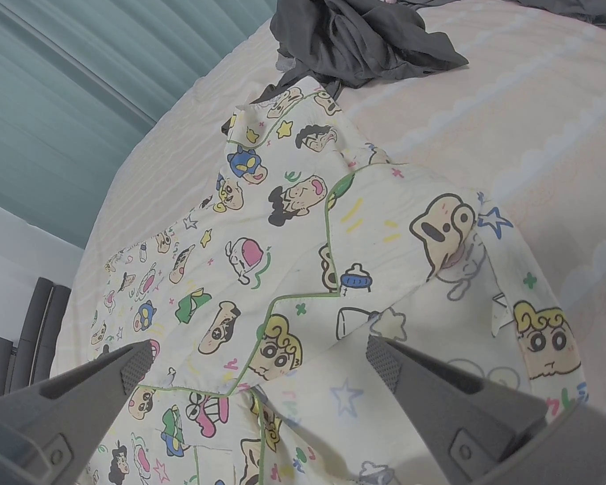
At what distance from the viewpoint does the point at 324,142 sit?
0.650 feet

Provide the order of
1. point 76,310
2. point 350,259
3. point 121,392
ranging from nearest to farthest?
point 121,392 < point 350,259 < point 76,310

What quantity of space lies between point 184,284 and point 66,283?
2363mm

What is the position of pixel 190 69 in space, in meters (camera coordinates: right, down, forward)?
(-0.594, -0.987, 0.981)

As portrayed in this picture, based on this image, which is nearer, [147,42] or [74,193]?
[147,42]

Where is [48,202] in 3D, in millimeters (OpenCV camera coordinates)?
(-2105, -318, 1159)

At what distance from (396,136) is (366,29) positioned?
11.4 centimetres

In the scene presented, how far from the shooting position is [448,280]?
0.425ft

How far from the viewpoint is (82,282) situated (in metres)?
0.529

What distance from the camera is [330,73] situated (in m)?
0.230

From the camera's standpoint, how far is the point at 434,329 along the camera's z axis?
4.76 inches

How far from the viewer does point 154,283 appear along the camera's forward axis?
0.930ft

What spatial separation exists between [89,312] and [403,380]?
2.086ft

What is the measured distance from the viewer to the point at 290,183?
8.14 inches

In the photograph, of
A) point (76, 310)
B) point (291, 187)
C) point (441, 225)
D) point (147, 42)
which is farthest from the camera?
point (147, 42)

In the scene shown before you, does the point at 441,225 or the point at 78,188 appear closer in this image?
the point at 441,225

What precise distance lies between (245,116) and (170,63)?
1260 millimetres

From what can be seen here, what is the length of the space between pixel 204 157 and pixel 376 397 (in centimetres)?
41.5

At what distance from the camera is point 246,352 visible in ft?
0.525

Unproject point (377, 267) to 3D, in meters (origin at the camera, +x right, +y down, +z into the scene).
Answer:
(0.043, 0.014, 0.131)

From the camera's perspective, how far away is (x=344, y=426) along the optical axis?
0.111 meters

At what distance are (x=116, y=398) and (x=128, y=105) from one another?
159.6cm

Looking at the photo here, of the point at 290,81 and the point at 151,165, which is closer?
the point at 290,81
